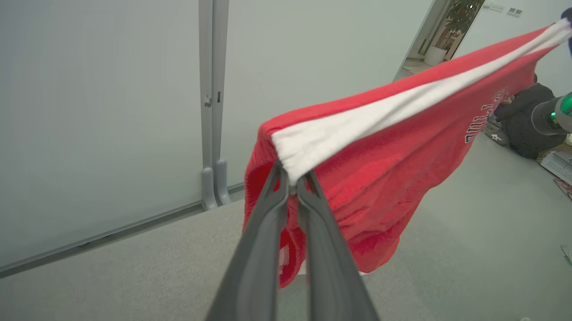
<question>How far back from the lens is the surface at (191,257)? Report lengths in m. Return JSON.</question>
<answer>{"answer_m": 0.369}</answer>
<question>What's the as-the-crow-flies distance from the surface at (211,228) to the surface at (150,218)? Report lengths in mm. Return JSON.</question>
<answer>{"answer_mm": 414}</answer>
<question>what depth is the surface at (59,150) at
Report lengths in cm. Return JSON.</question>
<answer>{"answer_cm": 43.8}</answer>
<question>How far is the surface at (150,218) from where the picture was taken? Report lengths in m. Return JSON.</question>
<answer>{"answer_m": 0.701}</answer>
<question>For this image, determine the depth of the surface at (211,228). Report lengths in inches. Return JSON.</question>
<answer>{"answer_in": 16.7}</answer>
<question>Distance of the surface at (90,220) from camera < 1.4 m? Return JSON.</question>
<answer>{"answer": true}</answer>
